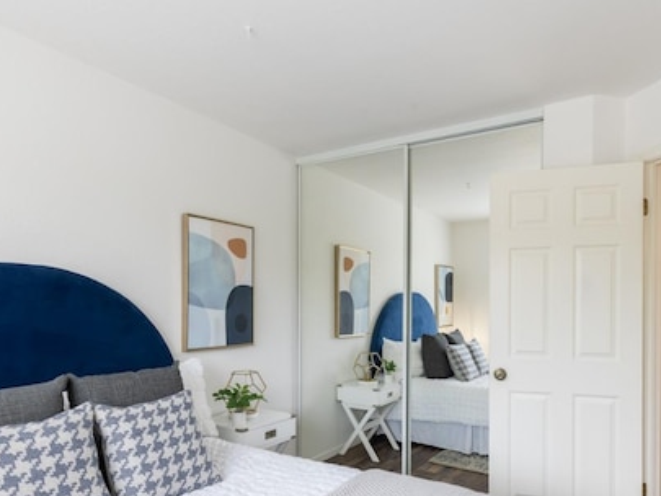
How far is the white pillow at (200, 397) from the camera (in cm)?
240.6
